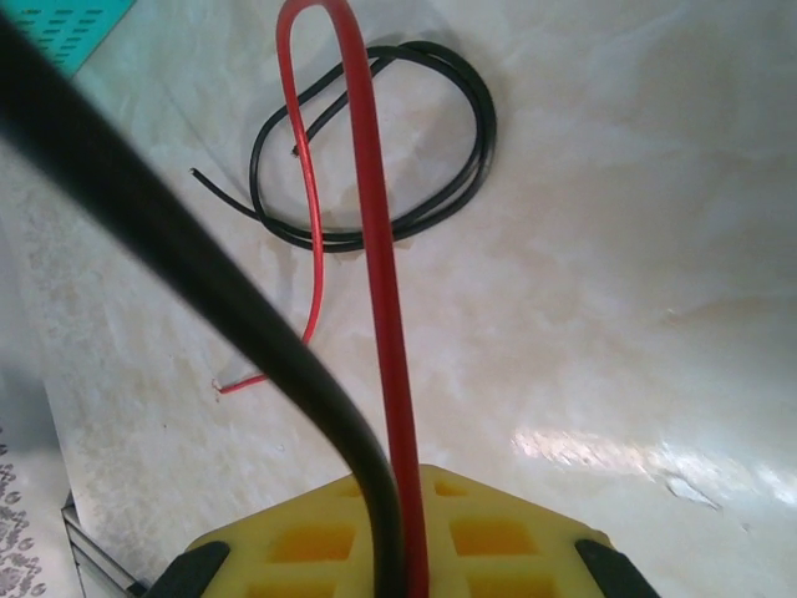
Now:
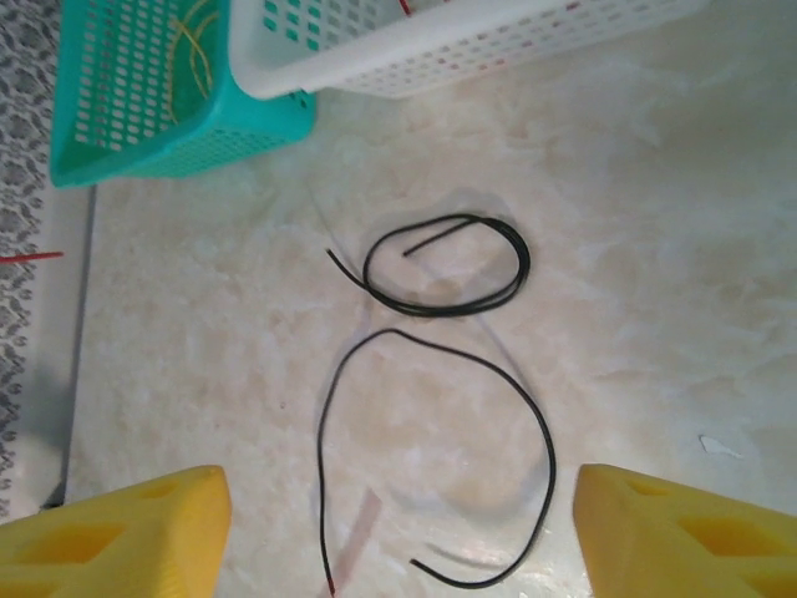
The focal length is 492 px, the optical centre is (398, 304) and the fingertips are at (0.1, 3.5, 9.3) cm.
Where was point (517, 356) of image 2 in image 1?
[506, 295]
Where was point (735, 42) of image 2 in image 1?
out of view
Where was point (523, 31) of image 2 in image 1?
out of view
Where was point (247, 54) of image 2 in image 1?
out of view
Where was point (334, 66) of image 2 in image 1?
out of view
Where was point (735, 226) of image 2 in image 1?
out of view
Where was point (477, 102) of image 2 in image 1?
out of view
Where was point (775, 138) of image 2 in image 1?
out of view
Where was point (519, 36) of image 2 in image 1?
out of view
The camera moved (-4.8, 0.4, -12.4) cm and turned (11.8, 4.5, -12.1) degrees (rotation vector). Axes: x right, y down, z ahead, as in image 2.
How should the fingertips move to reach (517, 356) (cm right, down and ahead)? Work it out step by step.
Match in image 1: (506, 295)
Lens distortion: small
Corrected for the turn = (506, 295) rotated by (-11.8, -4.5, 12.1) degrees = (457, 415)
Disparity in x = 457 - 517 = -60 px
Pixels from centre = 457 - 398 = 59 px
Depth = (focal length * move right - pixels from centre * move ahead) / disparity = (492 * (-4.8) - 59 * (-12.4)) / (-60) = (-2361.6 - (-731.6)) / (-60) = -1630 / (-60) = 27.2 cm
Right of the camera = (x - centre x) * depth / focal length = (517 - 398) * 27.2 / 492 = 6.6 cm
Down from the camera = (y - centre y) * depth / focal length = (356 - 304) * 27.2 / 492 = 2.9 cm
Offset = (right, down, depth) - fingertips = (6.6, 2.9, 27.2) - (0.1, 3.5, 9.3) = (6.5, -0.6, 17.9) cm
If I closed now, would that point be between the fingertips? no
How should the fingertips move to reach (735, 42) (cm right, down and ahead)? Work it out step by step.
Match in image 1: out of view, so can't triangulate
Estimated depth ~ 22.0 cm
Right of the camera ~ 15.3 cm
Down from the camera ~ -11.9 cm
Offset = (right, down, depth) - fingertips = (15.3, -11.9, 22.0) - (0.1, 3.5, 9.3) = (15.2, -15.4, 12.7) cm
If I closed now, would that point be between the fingertips? no
